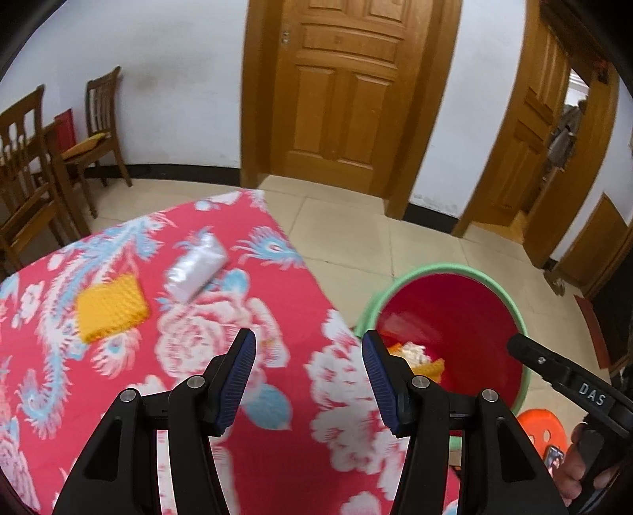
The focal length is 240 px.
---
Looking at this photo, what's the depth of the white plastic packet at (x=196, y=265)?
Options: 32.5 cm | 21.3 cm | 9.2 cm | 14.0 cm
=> 21.3 cm
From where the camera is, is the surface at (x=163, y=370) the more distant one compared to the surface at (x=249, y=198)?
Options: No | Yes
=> No
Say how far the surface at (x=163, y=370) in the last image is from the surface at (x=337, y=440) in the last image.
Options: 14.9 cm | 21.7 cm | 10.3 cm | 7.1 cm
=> 14.9 cm
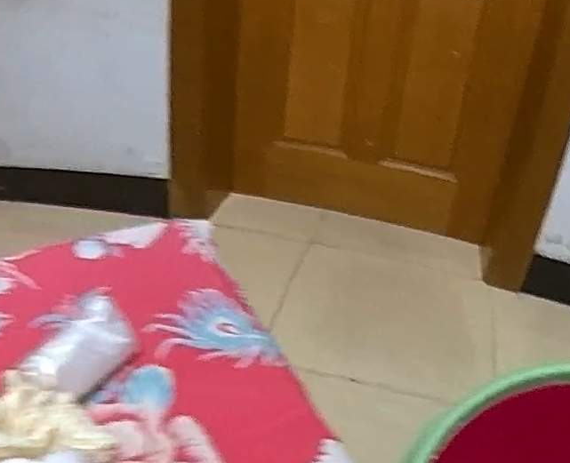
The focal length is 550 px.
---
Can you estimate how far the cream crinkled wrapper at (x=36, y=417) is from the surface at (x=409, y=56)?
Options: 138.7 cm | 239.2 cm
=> 138.7 cm
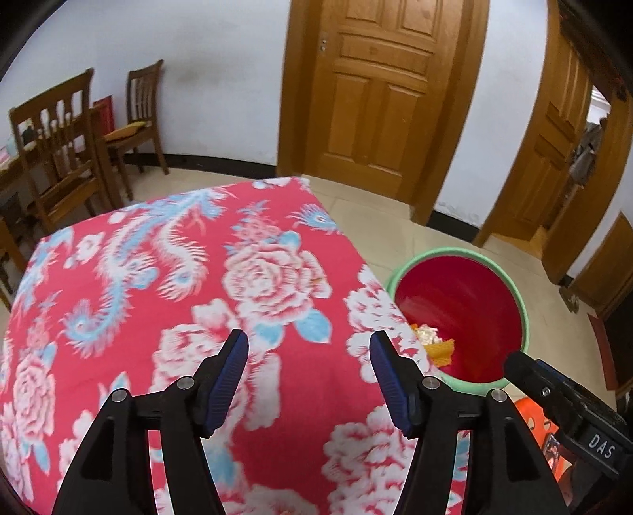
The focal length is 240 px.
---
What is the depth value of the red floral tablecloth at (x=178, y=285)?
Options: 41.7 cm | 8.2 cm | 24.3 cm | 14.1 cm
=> 24.3 cm
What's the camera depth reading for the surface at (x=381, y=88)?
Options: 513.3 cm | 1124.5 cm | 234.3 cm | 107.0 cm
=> 107.0 cm
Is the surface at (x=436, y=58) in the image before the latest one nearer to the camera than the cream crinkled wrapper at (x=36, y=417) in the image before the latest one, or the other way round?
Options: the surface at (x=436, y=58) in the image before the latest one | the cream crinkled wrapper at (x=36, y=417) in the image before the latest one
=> the cream crinkled wrapper at (x=36, y=417) in the image before the latest one
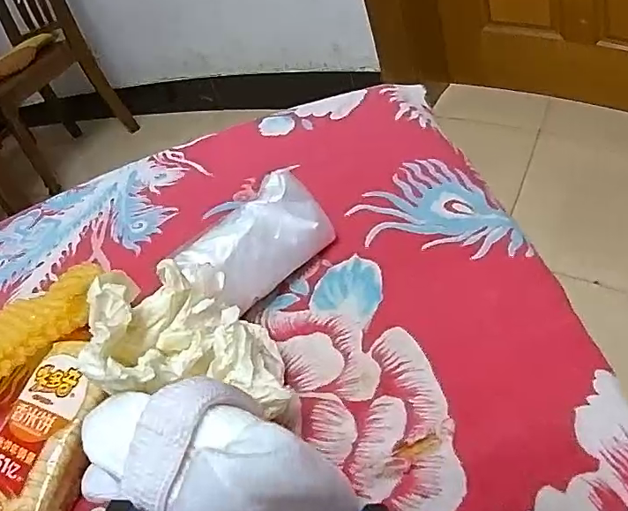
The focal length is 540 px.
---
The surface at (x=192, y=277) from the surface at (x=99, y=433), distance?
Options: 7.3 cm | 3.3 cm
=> 7.3 cm
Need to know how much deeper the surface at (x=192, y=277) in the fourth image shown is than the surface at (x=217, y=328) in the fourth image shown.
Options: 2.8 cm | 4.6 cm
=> 2.8 cm
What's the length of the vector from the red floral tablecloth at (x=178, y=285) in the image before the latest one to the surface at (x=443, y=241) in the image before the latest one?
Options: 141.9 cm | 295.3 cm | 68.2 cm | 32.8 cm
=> 141.9 cm
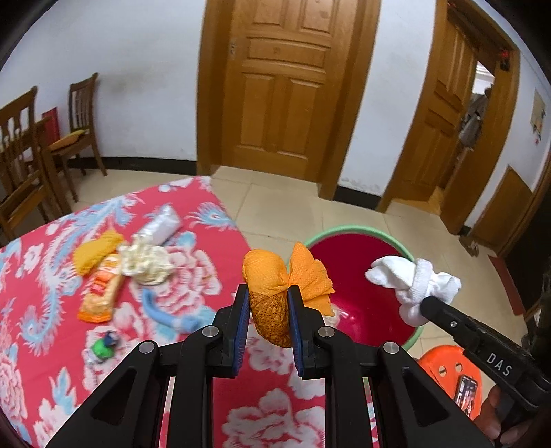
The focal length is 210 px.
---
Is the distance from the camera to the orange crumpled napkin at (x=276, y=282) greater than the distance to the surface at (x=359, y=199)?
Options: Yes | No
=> No
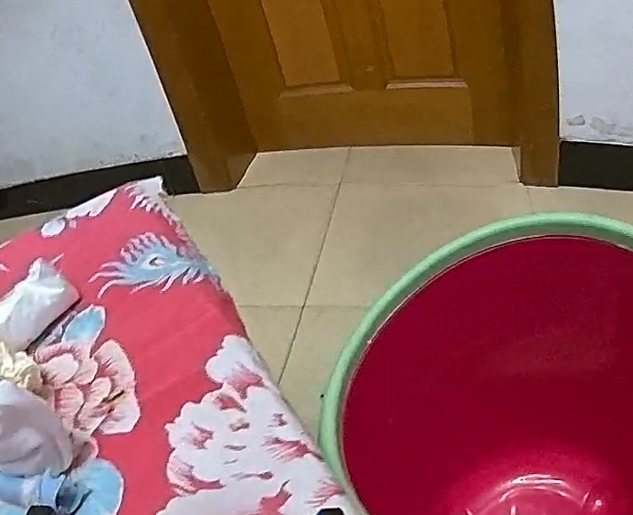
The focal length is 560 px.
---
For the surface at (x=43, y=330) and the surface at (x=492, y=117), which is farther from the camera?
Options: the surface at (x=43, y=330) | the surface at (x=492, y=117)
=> the surface at (x=492, y=117)
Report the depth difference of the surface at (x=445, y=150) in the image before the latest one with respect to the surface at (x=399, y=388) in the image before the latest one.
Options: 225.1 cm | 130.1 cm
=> 130.1 cm
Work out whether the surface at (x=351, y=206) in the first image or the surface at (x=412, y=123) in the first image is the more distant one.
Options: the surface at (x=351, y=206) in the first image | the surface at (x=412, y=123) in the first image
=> the surface at (x=351, y=206) in the first image
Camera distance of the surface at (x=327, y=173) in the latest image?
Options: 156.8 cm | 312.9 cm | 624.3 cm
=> 156.8 cm
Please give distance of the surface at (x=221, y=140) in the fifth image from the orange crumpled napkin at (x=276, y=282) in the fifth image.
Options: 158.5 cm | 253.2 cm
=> 158.5 cm
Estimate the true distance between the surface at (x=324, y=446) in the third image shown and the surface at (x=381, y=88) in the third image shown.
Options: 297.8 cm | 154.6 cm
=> 154.6 cm
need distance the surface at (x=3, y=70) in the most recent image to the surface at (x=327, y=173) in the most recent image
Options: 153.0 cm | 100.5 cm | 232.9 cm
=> 100.5 cm
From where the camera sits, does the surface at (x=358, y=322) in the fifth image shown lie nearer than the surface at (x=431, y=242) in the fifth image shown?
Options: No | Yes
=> Yes
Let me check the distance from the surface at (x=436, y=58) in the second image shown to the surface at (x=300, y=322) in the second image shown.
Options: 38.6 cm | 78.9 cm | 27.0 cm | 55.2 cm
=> 78.9 cm
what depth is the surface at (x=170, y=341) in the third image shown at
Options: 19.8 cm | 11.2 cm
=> 19.8 cm
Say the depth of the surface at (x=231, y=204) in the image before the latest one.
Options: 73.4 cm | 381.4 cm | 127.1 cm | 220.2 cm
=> 127.1 cm
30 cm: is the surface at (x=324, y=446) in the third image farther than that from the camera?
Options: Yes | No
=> No
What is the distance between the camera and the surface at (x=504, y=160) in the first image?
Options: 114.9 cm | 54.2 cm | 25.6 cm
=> 114.9 cm
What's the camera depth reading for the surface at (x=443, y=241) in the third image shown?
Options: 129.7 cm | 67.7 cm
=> 129.7 cm
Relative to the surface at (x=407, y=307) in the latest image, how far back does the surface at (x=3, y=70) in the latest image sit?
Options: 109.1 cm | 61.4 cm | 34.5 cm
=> 109.1 cm
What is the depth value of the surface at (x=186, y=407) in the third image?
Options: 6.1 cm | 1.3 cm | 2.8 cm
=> 6.1 cm
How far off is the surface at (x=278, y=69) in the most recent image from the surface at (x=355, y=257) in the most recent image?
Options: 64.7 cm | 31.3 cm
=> 64.7 cm
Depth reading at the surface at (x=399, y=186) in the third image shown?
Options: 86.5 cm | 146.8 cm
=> 146.8 cm
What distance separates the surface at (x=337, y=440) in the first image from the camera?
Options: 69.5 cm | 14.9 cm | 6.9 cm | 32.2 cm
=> 14.9 cm
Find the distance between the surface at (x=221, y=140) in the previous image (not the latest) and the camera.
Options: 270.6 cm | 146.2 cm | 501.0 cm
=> 146.2 cm
